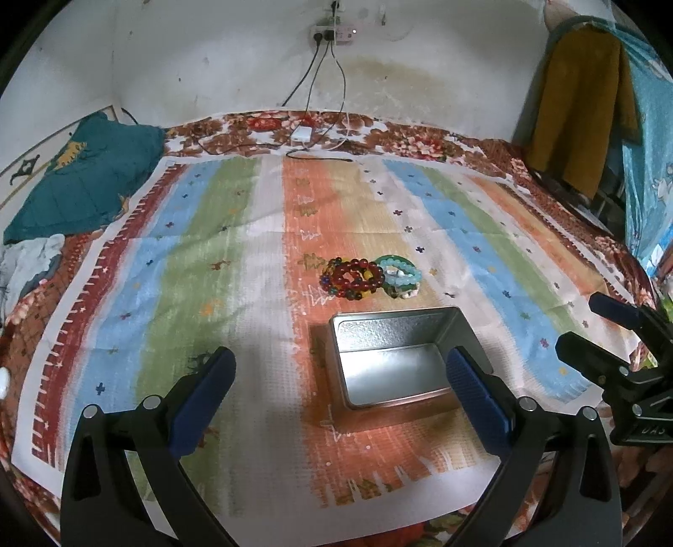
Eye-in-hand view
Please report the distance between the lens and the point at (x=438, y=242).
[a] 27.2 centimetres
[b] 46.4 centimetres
[b]
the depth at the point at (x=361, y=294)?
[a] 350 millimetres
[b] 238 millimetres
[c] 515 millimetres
[a]
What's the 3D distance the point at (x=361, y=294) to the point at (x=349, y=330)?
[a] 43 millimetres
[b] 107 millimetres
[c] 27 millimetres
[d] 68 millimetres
[b]
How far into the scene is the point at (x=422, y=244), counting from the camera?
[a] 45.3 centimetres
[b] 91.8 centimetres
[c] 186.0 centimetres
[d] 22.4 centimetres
[a]
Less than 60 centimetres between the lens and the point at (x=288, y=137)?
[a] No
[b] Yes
[a]
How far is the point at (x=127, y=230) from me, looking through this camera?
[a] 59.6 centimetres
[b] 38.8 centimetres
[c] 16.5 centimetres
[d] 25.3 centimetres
[b]
